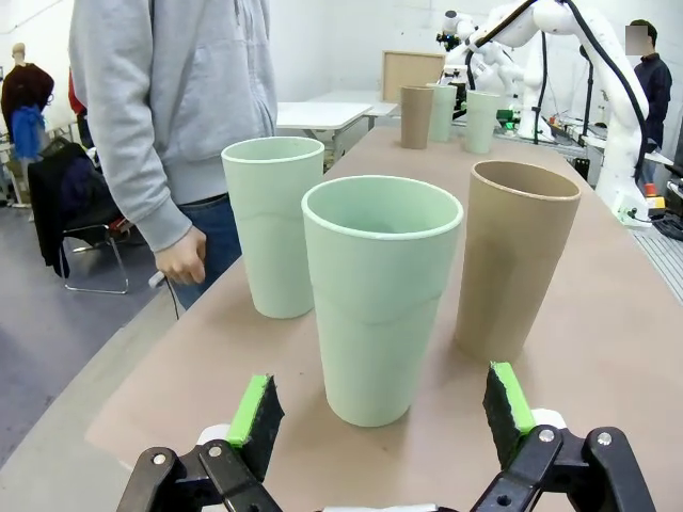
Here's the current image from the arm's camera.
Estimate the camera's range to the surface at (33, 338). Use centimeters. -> approx. 154.0 cm
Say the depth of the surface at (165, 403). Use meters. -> approx. 0.276 m
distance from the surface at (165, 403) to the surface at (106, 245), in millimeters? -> approx. 2591 mm
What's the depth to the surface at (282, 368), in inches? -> approx. 12.5 in
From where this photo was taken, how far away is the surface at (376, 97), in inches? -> approx. 110.4 in
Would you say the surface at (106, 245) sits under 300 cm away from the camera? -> yes
